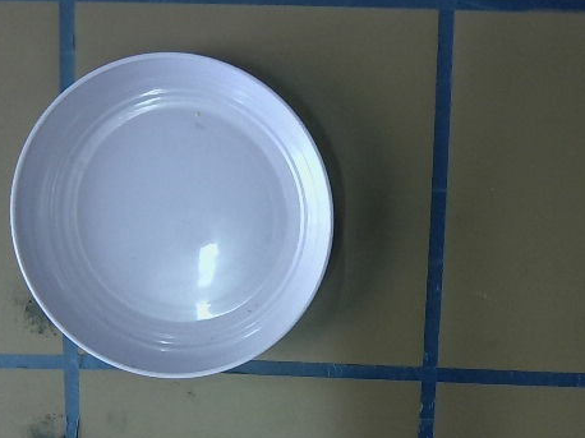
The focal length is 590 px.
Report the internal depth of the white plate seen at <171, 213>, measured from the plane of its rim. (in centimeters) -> 2 cm
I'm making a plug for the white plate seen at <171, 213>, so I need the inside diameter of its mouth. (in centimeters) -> 19 cm
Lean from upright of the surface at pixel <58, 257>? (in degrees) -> 57°
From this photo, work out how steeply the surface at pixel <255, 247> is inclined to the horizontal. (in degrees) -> 1°
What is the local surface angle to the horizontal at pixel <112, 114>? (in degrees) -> 30°
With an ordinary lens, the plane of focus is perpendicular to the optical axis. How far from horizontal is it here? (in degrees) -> 5°
